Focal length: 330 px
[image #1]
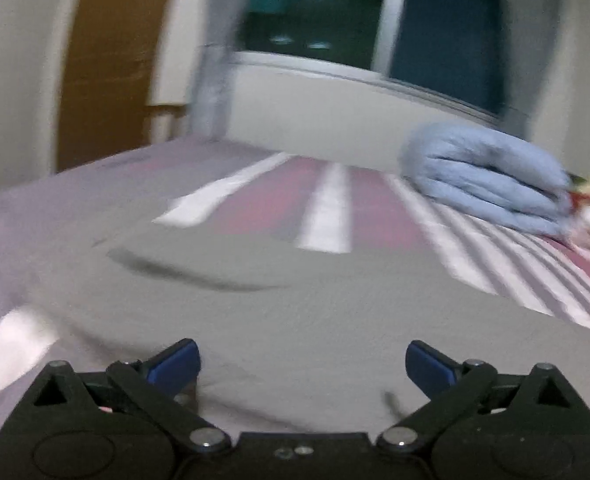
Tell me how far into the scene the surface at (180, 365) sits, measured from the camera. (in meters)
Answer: about 0.11 meters
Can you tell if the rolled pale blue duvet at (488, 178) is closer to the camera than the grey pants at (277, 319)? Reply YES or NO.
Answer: NO
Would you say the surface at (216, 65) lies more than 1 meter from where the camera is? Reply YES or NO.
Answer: YES
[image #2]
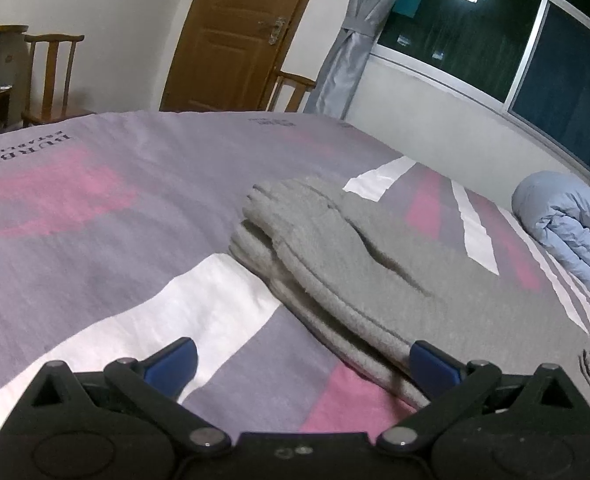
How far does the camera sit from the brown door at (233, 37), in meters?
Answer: about 1.70 meters
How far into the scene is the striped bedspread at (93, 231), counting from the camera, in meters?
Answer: about 0.18 meters
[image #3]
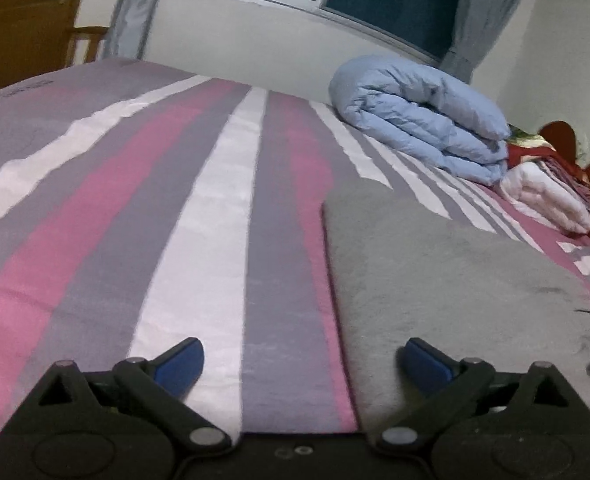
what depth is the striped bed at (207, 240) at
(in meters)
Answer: about 0.22 meters
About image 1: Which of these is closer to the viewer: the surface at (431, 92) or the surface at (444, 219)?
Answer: the surface at (444, 219)
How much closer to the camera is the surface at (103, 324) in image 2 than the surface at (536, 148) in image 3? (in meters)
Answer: 0.68 meters
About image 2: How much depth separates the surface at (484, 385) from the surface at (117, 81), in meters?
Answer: about 1.60 meters
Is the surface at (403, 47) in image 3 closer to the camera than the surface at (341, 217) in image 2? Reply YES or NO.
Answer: NO
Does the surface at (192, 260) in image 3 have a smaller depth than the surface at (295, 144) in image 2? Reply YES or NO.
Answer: YES
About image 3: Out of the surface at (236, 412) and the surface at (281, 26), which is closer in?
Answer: the surface at (236, 412)
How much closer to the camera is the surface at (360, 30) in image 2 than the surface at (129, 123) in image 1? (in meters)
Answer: 0.27 meters
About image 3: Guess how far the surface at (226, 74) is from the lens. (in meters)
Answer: about 1.46 meters
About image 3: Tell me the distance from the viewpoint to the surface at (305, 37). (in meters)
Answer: about 1.42 meters
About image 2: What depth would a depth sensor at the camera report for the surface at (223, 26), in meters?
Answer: about 1.69 meters
